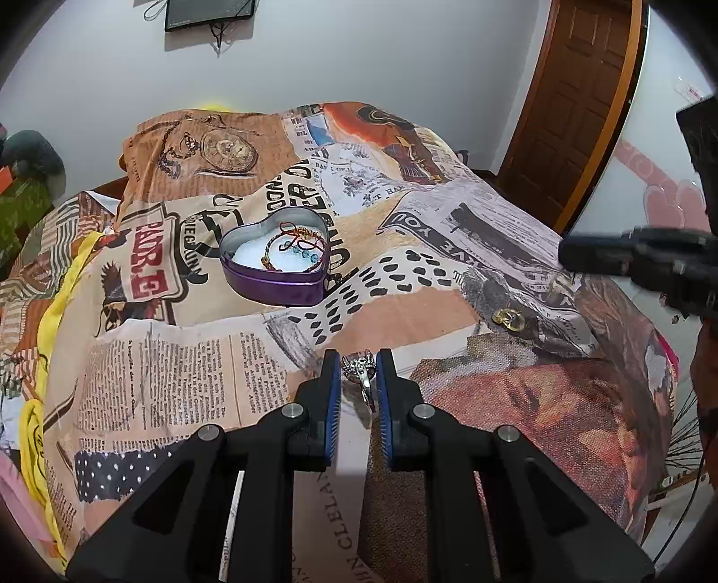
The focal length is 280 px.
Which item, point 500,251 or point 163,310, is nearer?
point 163,310

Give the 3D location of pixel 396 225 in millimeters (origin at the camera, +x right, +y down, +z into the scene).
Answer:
(33, -59, 250)

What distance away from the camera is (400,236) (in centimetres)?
23.5

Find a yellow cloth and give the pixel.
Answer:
[49, 340]

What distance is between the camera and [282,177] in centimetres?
33.2

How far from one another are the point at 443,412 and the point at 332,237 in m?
0.232

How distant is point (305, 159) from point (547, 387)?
1.325 feet

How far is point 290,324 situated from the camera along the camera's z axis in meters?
0.210

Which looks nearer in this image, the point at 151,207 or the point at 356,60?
the point at 151,207

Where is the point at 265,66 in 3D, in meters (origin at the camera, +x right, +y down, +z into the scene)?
(-0.437, -1.030, 0.912)

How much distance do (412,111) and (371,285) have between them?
1.621 metres

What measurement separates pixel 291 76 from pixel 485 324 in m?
1.394

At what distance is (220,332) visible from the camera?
193 mm

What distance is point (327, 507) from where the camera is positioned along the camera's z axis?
90 millimetres

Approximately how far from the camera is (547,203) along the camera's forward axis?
1.547m

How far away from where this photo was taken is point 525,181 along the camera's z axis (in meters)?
1.680

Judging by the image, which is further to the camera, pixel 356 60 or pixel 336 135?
pixel 356 60

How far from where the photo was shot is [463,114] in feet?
4.913

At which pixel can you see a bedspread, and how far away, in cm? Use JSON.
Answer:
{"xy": [188, 385], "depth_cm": 15.2}

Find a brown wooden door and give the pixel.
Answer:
(579, 93)
